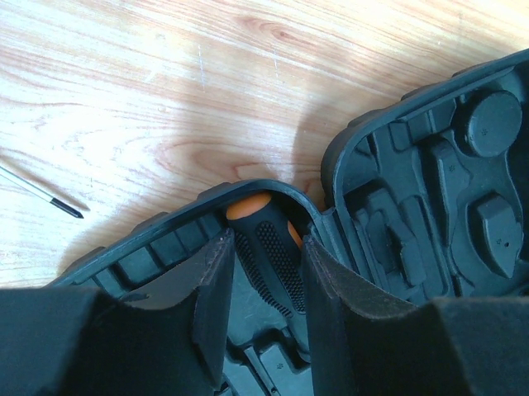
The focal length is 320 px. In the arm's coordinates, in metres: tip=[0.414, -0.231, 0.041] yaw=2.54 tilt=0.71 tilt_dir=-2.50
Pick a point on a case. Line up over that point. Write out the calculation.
Case: at (425, 176)
Where the gripper would land: (267, 240)
Offset right in the picture ≈ 0.086 m
Offset up in the picture ≈ 0.028 m
Picture right, in the arm's axes = (cos(yaw), sin(yaw)) = (cos(2.54), sin(2.54)) = (-0.824, 0.566)
Picture up, in the arm's axes = (-sin(yaw), cos(yaw)) = (-0.566, -0.824)
Move = offset right · picture right + offset up · picture up = 0.086 · (-0.824, 0.566) + 0.028 · (-0.566, -0.824) = (-0.087, 0.026) m
New position = tip + move = (0.414, -0.231) + (-0.087, 0.026) = (0.327, -0.205) m
Distance to move = √((-0.087)² + 0.026²) = 0.091 m
Lined up before moving (within 0.02 m)? 0.091 ≥ 0.02, so no
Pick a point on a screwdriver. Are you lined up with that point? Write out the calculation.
Screwdriver: at (4, 172)
Where the gripper would land: (267, 240)
Offset right in the picture ≈ -0.112 m
Offset up in the picture ≈ 0.030 m
Picture right, in the arm's axes = (cos(yaw), sin(yaw)) = (cos(2.54), sin(2.54)) = (-0.824, 0.566)
Picture up, in the arm's axes = (-sin(yaw), cos(yaw)) = (-0.566, -0.824)
Move = offset right · picture right + offset up · picture up = -0.112 · (-0.824, 0.566) + 0.030 · (-0.566, -0.824) = (0.075, -0.088) m
New position = tip + move = (0.414, -0.231) + (0.075, -0.088) = (0.489, -0.319) m
Distance to move = √(0.075² + (-0.088)²) = 0.116 m
Lined up (within 0.02 m)? 0.116 ≥ 0.02, so no
